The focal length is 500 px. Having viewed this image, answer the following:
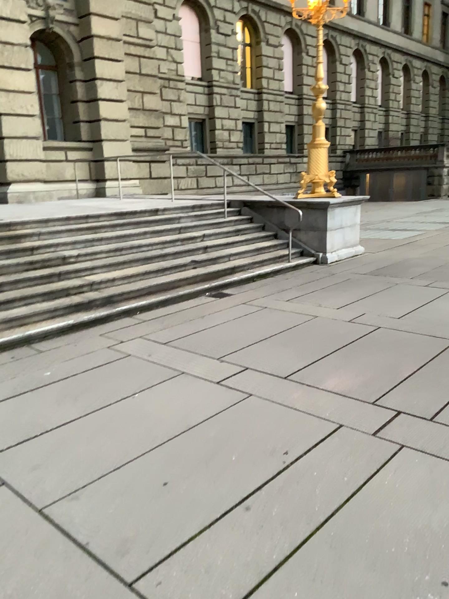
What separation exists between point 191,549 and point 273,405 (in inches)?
58.4

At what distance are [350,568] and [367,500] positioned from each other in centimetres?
46

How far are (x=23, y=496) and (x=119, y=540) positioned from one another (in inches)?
26.8

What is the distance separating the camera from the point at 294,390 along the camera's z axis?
3736mm

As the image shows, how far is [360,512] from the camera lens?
2.35 m

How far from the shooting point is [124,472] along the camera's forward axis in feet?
9.04

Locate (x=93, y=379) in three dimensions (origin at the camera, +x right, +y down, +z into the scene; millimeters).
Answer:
(-1079, 715, 4121)

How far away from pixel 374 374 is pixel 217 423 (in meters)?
1.44

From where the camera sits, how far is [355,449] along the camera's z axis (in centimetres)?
288

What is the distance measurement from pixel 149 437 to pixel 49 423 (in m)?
0.76

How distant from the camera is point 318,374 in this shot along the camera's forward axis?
13.2 feet

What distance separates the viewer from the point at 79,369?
434 cm

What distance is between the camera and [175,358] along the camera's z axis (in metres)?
4.55

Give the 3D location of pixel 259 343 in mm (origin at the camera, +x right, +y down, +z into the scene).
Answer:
(350, 494, 4809)

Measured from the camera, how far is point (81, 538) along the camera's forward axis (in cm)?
226

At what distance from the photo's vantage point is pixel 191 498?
2504 mm

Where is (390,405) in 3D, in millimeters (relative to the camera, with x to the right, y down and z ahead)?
(1157, 775, 3438)

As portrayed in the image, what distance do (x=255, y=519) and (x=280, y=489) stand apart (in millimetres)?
268
